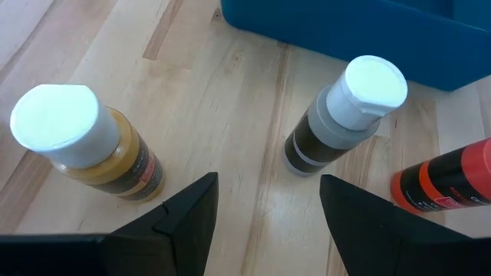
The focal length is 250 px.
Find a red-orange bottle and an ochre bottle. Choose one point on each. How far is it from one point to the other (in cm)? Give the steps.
Red-orange bottle: pixel (444, 184), depth ≈ 14.5 cm
Ochre bottle: pixel (84, 149), depth ≈ 8.5 cm
Difference across the image ≈ 17.4 cm
Depth difference = 14.5 − 8.5 = 6.0 cm
Distance = √(difference across the image² + depth difference²) = √(17.4² + 6.0²) = 18.4 cm
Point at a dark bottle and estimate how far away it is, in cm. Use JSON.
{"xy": [342, 115], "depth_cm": 10.8}
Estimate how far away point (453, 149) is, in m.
0.210
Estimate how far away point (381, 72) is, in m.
0.102
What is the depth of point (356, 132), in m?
0.115
